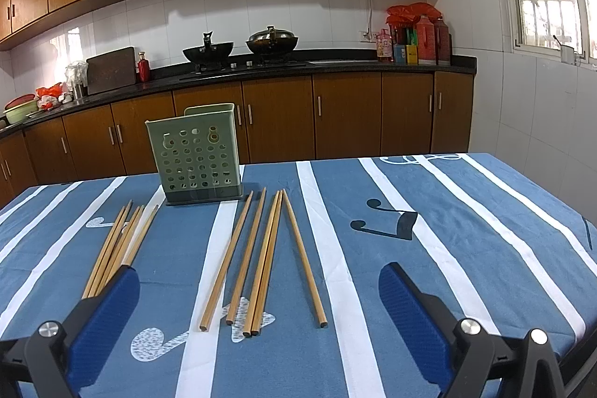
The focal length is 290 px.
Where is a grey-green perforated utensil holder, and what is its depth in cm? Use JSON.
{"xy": [195, 151], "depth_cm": 41.9}
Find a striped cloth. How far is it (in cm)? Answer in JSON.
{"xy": [302, 394], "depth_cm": 17.0}
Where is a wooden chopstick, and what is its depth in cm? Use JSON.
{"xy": [211, 306], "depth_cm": 25.9}
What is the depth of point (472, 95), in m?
1.495
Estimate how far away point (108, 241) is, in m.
0.365
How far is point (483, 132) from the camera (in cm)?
147.0
